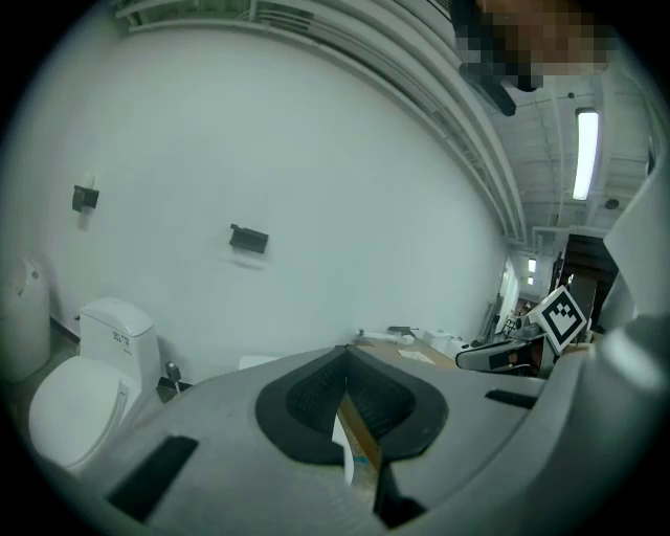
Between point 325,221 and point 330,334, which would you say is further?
point 330,334

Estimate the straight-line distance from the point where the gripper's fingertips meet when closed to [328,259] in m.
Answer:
0.793

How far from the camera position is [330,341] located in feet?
3.249

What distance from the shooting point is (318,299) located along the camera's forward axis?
35.77 inches

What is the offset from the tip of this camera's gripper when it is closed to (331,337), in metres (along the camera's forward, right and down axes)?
(0.878, -0.067, 0.401)

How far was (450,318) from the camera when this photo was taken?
1.663 m

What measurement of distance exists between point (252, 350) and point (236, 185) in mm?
886

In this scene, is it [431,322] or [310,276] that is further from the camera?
[431,322]

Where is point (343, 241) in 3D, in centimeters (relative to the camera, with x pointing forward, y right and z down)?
(91.3, 2.1, -15.9)

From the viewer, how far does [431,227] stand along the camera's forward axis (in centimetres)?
122.6

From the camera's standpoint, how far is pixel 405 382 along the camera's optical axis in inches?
2.38

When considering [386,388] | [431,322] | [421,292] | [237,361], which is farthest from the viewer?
[431,322]

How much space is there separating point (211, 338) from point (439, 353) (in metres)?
1.528

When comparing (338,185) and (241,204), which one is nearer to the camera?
(241,204)

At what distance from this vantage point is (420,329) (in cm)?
130.0

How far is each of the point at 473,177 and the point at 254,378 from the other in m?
2.355

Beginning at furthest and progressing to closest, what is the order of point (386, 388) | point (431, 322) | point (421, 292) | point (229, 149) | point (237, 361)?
point (431, 322)
point (421, 292)
point (237, 361)
point (229, 149)
point (386, 388)

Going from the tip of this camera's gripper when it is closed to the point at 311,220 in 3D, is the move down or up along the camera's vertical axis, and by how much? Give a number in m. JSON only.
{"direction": "up", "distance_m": 0.311}

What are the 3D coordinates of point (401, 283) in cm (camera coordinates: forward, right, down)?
(116.5, 46.9, 11.2)

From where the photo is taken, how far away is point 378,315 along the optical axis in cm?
112.2

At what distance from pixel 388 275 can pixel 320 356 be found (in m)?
1.068

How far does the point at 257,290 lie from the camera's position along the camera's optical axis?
75.8cm

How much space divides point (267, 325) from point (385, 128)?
1520 millimetres

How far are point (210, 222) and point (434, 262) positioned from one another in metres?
1.637

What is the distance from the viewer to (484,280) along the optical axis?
2.036 m

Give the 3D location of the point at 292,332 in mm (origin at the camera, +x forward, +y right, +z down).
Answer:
(872, -280, 376)

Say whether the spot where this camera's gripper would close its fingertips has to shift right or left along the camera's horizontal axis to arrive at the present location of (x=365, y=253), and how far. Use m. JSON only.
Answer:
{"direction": "right", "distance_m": 0.154}
